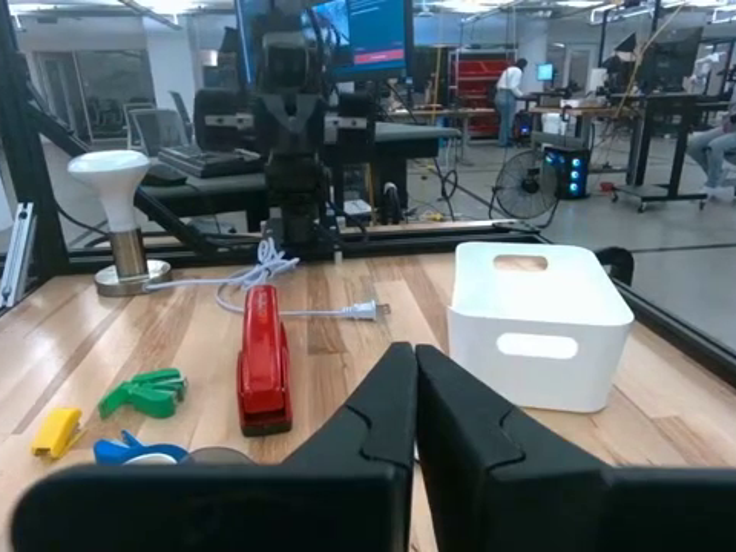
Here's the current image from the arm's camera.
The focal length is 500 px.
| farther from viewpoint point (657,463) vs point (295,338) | point (295,338) |
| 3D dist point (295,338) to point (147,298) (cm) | 23.0 |
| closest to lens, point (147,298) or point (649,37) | point (147,298) |
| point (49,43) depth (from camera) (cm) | 361.1 |
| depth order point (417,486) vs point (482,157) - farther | point (482,157) |
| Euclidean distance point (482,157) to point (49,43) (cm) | 362.0 |
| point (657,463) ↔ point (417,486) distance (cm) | 16.6 |
